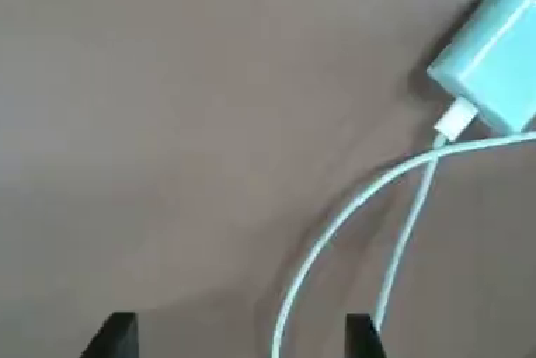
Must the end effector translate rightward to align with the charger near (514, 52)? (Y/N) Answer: Y
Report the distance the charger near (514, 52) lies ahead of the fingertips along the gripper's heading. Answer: approximately 6.1 centimeters
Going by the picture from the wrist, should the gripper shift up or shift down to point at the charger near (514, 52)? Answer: up
